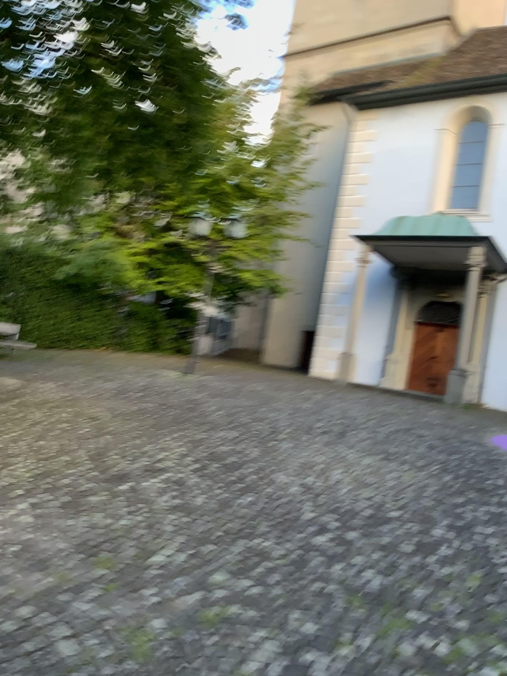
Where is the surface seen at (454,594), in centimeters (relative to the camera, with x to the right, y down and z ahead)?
(107, 140, 297)

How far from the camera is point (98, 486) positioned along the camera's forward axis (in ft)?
13.8

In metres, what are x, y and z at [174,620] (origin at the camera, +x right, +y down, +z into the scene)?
(-0.34, 1.26, 2.44)

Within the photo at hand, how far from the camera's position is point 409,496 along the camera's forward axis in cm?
479

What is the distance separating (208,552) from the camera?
10.5 feet

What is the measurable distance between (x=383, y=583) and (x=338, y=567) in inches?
10.4

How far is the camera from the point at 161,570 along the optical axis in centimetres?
291

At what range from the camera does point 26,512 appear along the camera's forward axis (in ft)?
11.7

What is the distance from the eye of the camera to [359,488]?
4.90 meters

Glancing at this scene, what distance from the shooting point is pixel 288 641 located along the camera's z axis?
2.38 m

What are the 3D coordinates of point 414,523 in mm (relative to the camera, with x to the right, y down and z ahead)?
(1185, 1406, 4098)

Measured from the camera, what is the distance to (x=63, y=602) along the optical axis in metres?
2.50

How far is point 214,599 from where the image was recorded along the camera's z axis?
2.66 m

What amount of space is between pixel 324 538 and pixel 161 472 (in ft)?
5.59
